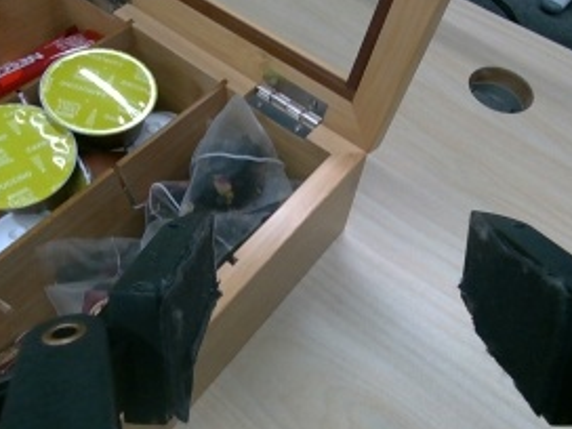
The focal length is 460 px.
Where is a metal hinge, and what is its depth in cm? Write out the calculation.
Position in the image: (276, 97)
Edge pixels: (276, 120), (298, 86)
Size in the image = √((298 − 276)² + (120 − 86)²) = 40 px
Real size ≈ 1.9 cm
Distance from the camera = focal length × real size ÷ size in the image = 460 × 1.9 ÷ 40 = 21.9 cm
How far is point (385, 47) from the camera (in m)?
0.188
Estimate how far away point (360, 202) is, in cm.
28.7
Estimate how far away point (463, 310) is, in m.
0.254
